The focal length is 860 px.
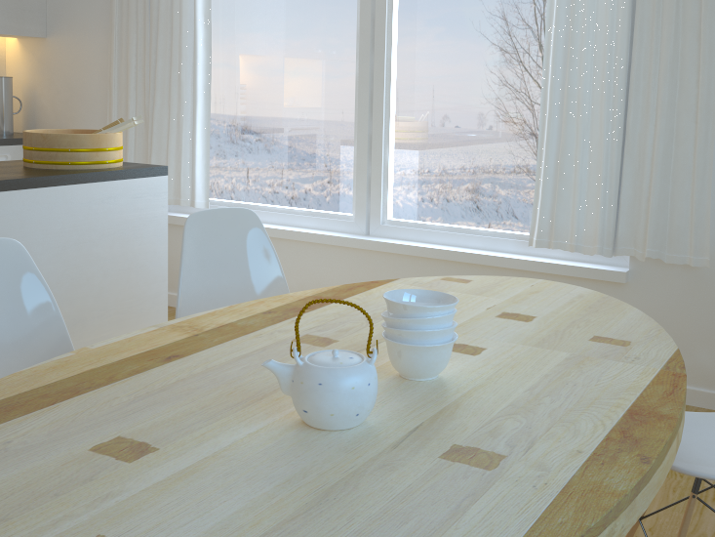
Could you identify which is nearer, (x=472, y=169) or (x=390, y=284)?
(x=390, y=284)

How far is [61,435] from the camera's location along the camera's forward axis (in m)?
1.44

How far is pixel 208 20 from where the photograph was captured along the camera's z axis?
184 inches

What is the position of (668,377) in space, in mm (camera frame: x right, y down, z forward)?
(633, 221, 1749)

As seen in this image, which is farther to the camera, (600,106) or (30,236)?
(600,106)

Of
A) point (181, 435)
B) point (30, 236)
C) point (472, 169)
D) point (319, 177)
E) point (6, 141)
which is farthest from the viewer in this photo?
point (6, 141)

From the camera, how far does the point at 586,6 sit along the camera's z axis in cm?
350

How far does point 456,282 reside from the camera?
8.45 feet

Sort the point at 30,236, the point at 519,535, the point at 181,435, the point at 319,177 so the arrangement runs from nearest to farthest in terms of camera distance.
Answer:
1. the point at 519,535
2. the point at 181,435
3. the point at 30,236
4. the point at 319,177

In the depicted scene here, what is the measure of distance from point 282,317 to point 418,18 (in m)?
2.43

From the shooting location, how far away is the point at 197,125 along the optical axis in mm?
4747

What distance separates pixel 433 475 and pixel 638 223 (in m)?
2.53

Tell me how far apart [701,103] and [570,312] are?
5.17 ft

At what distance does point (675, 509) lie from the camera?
2.76 metres

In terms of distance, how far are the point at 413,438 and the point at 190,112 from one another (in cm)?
369

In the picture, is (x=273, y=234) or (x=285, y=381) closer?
(x=285, y=381)

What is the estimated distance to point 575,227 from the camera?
12.0 ft

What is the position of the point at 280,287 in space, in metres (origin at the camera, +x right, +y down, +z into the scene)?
(-0.25, 0.06, 2.88)

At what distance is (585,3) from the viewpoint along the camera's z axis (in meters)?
3.50

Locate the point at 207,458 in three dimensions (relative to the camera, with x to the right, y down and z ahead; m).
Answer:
(-0.23, 0.28, 1.36)

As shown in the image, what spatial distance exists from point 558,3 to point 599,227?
3.22 ft

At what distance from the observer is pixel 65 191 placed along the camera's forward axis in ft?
10.5

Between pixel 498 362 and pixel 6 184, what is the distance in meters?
1.95
